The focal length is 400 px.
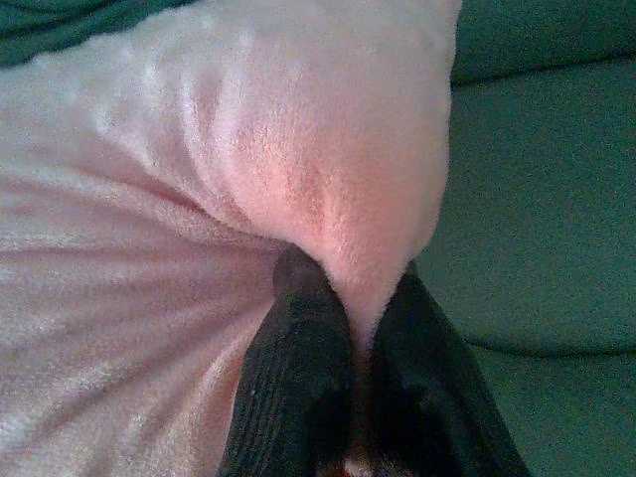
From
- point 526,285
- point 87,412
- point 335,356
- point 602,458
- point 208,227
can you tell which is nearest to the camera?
point 335,356

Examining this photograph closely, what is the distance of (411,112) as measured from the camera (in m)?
0.081

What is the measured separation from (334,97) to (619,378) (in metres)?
0.303

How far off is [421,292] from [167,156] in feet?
0.239

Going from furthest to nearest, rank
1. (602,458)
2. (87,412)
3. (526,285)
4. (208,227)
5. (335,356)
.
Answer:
1. (526,285)
2. (602,458)
3. (208,227)
4. (87,412)
5. (335,356)

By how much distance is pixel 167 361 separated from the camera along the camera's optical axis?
3.61 inches

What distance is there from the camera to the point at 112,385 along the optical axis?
87mm

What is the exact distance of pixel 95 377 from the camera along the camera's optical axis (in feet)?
0.287

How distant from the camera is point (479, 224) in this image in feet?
1.112

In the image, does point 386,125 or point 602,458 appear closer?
point 386,125

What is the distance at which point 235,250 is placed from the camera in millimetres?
103

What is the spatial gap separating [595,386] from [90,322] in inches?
12.13

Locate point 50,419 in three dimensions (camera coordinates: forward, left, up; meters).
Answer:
(0.082, 0.055, -0.038)

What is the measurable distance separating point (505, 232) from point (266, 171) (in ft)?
0.986

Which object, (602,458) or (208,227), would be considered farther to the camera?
(602,458)

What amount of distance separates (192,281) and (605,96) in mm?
444

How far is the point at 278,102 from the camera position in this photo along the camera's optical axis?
0.267ft

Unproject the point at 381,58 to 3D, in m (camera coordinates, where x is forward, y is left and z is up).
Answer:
(0.093, -0.015, 0.041)

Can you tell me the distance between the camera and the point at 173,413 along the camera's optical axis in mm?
82

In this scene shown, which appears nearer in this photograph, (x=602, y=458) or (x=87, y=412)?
(x=87, y=412)

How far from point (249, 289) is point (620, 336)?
30.0 cm

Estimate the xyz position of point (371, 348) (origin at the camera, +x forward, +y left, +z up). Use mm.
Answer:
(67, -9, -19)

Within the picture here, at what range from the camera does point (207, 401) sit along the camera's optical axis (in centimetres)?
8.3
